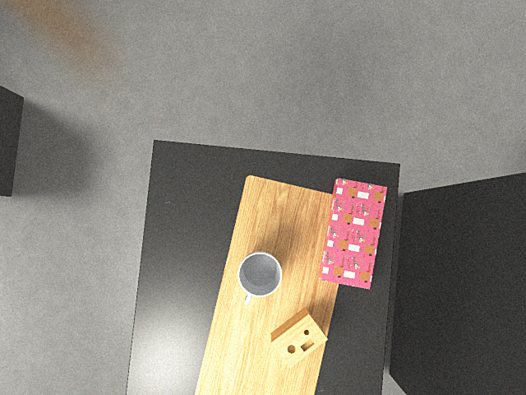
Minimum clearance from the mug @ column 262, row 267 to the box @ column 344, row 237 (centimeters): 9.1
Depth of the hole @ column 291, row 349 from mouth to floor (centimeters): 1.7
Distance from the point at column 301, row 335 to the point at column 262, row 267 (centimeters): 17.4
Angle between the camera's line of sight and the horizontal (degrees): 87
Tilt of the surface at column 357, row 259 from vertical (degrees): 90
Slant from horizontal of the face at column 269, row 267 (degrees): 0
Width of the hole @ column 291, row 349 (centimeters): 1.9
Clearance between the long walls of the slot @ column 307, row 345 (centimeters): 1.4
